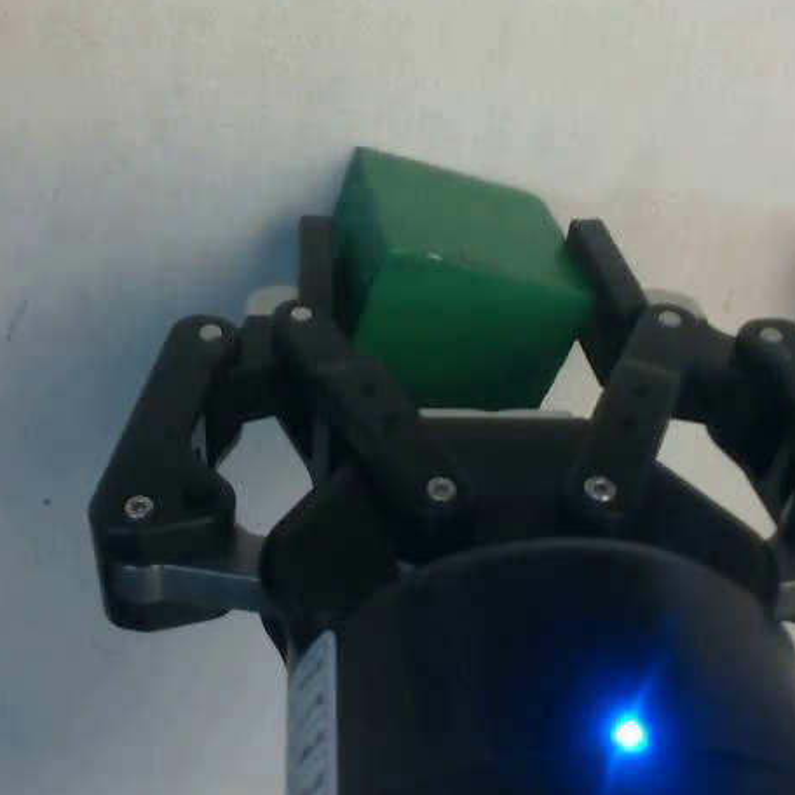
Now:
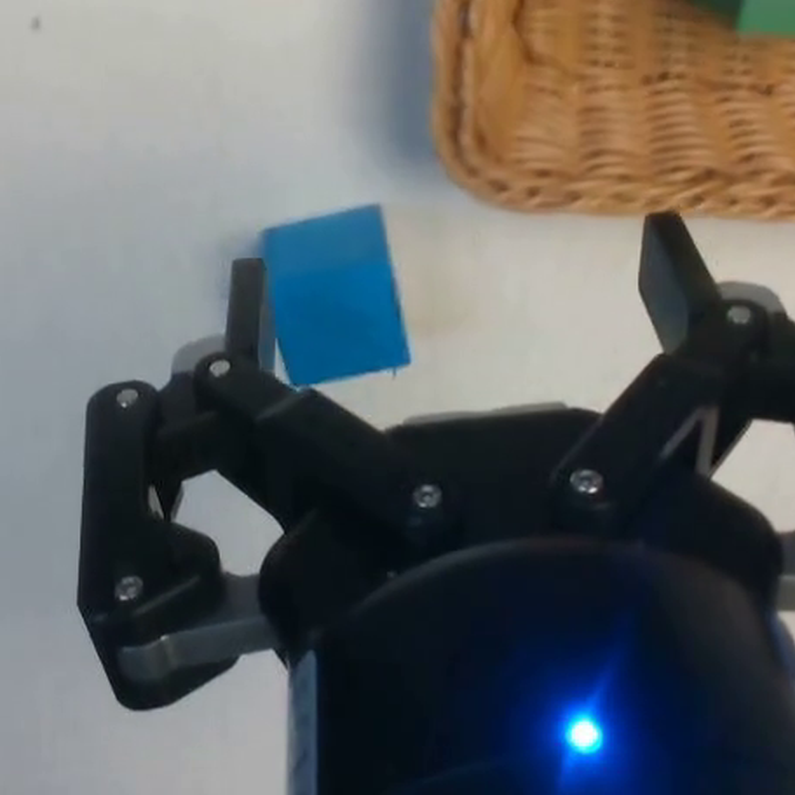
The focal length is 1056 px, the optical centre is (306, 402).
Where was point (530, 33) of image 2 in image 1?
out of view
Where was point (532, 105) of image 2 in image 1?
out of view
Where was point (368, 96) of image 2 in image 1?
out of view
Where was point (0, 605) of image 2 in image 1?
out of view
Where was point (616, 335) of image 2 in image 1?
out of view
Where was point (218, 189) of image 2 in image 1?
out of view
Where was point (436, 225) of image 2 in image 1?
out of view
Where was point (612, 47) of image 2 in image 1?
out of view
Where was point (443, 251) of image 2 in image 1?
out of view
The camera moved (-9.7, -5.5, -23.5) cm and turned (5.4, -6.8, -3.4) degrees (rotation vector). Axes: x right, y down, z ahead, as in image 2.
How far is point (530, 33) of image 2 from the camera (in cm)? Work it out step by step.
In image 1: out of view, so can't triangulate
Estimated depth: about 37.9 cm
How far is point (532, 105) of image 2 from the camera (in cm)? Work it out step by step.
In image 1: out of view, so can't triangulate
Estimated depth: about 38.1 cm
